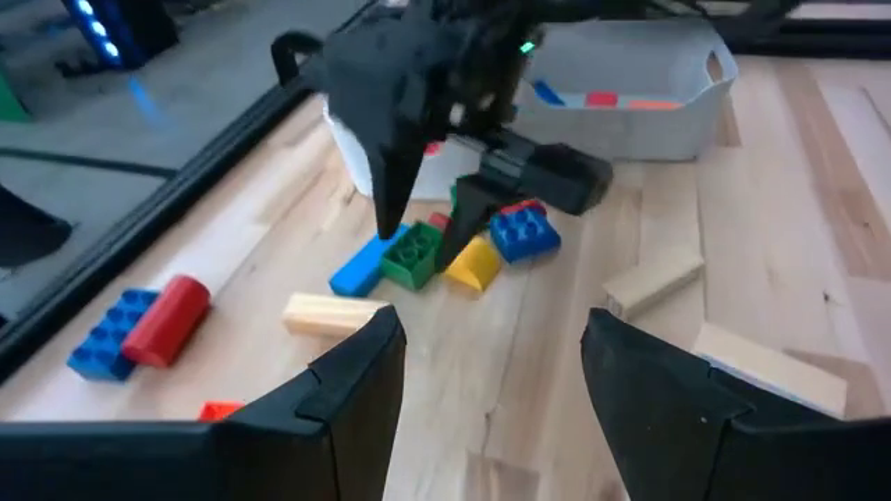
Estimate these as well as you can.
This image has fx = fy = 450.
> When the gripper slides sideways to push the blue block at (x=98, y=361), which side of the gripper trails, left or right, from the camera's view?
Right.
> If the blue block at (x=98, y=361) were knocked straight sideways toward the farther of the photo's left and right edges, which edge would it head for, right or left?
Right.
